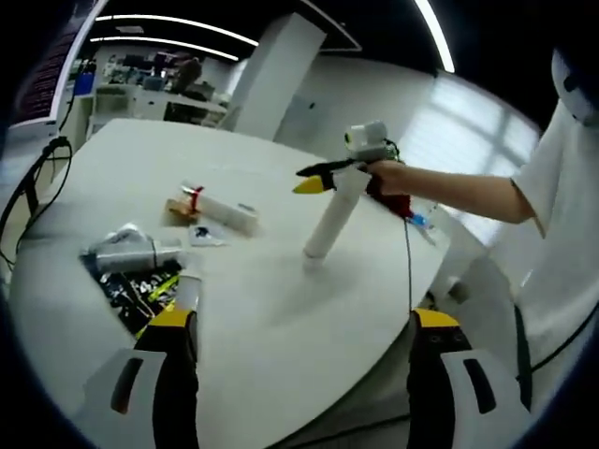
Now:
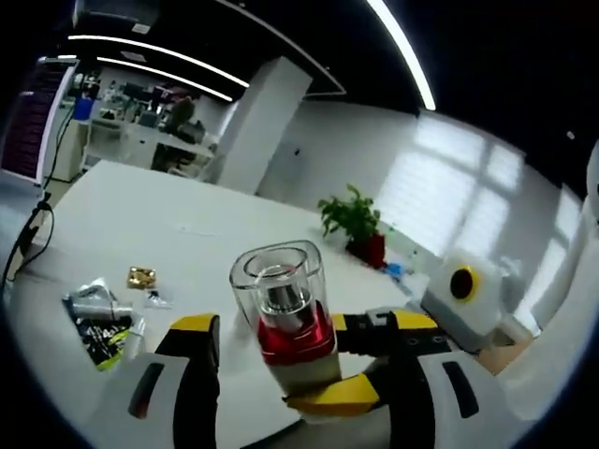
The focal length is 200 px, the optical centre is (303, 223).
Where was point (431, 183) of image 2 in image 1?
[449, 143]
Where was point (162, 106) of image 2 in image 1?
[166, 70]
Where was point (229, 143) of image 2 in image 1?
[242, 98]
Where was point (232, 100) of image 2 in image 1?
[239, 59]
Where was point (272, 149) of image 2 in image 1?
[287, 102]
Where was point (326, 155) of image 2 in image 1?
[342, 109]
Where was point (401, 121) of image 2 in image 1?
[418, 80]
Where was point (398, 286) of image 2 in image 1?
[425, 237]
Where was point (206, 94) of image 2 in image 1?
[211, 55]
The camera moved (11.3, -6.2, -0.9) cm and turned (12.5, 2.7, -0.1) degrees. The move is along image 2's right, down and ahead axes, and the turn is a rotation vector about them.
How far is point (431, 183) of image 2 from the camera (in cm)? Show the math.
Same point in image 1: (449, 143)
Lens distortion: too large to triangulate
Estimated depth ≈ 208.9 cm
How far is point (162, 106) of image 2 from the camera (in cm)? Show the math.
Same point in image 1: (166, 70)
Lens distortion: too large to triangulate
Estimated depth ≈ 324.4 cm
